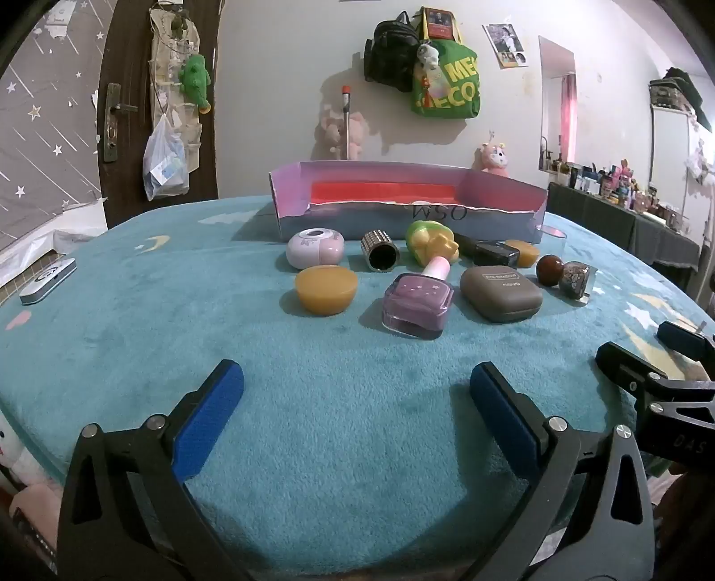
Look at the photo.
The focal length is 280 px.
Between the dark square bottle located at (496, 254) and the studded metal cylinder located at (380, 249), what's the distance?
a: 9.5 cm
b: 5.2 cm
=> a: 9.5 cm
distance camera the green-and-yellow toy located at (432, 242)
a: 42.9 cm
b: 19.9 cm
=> b: 19.9 cm
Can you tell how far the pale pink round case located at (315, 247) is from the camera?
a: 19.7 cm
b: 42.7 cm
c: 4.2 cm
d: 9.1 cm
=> a: 19.7 cm
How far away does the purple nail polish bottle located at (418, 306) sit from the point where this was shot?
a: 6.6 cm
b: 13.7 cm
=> b: 13.7 cm
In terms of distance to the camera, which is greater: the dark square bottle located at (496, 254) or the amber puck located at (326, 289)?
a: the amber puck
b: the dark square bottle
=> b: the dark square bottle
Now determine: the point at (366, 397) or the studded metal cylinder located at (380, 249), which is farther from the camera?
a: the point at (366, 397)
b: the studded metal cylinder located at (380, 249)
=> b: the studded metal cylinder located at (380, 249)
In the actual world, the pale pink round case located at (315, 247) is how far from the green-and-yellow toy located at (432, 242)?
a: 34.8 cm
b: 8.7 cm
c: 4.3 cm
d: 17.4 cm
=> b: 8.7 cm
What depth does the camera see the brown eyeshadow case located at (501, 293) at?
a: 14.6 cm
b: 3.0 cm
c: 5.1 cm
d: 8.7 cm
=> a: 14.6 cm
